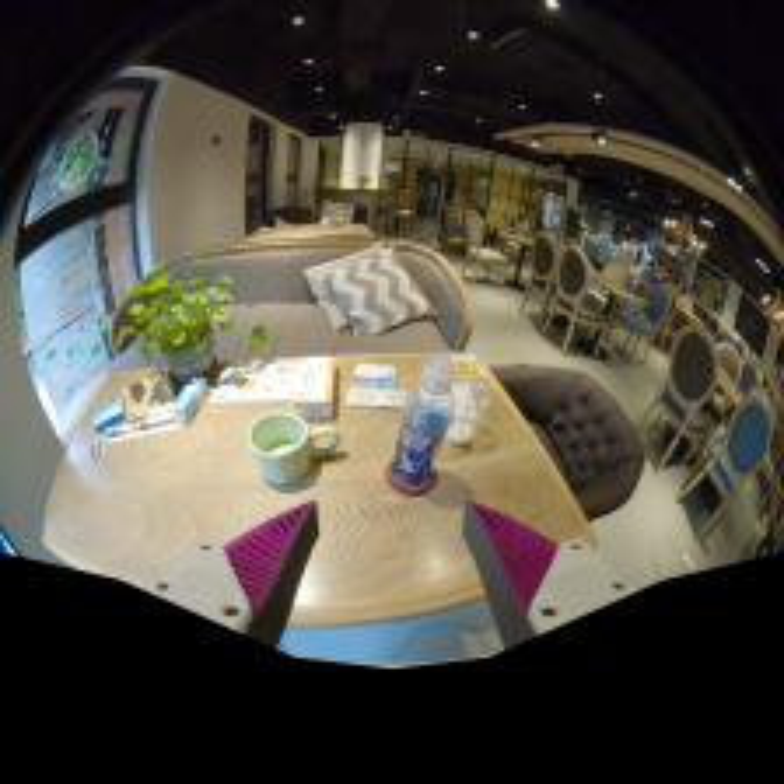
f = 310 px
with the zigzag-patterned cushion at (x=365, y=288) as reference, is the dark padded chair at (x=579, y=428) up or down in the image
down
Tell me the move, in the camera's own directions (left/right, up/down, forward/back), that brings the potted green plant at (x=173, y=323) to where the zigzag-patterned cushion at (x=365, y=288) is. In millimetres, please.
349 millimetres to the right; 328 millimetres up; 843 millimetres forward
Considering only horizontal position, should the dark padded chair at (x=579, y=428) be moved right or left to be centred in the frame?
left
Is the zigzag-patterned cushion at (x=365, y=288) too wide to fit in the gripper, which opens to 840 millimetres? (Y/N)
N
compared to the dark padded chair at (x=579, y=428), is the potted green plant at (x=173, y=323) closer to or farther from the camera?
closer
